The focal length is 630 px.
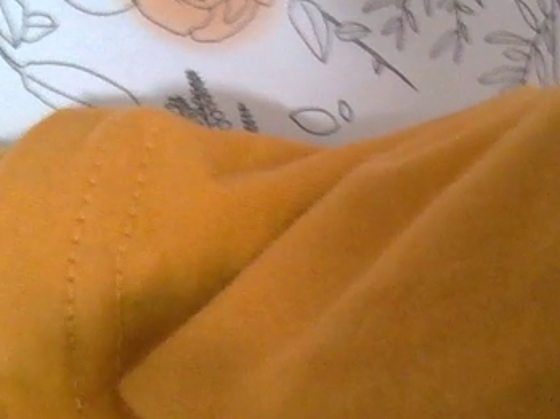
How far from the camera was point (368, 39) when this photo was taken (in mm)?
120

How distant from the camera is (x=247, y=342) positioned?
0.09 m

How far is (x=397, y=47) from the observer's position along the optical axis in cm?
12.1

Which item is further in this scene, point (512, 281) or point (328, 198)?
point (328, 198)

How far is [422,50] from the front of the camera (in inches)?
4.78

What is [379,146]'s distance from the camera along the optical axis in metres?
0.11

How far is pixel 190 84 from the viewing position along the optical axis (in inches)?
4.49

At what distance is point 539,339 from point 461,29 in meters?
0.08

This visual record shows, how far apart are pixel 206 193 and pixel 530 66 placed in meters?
0.07

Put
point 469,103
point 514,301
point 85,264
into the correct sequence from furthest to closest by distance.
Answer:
point 469,103 > point 85,264 > point 514,301

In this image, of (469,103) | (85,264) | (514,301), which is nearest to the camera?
(514,301)

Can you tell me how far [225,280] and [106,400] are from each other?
0.083 ft

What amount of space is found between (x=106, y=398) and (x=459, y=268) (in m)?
0.06

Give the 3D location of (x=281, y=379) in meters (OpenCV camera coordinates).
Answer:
(0.000, 0.021, 0.078)

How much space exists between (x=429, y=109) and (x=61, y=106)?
6.7cm

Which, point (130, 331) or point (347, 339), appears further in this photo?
point (130, 331)

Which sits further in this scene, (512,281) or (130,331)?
(130,331)

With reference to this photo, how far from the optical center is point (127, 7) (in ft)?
0.37

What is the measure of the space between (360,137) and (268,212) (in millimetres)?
27

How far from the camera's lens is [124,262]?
96 mm

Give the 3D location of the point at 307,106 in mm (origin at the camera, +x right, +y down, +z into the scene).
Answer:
(5, -19, 117)

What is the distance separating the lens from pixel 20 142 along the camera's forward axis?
10.3cm

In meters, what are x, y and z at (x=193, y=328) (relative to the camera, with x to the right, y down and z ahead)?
(-0.013, 0.017, 0.092)
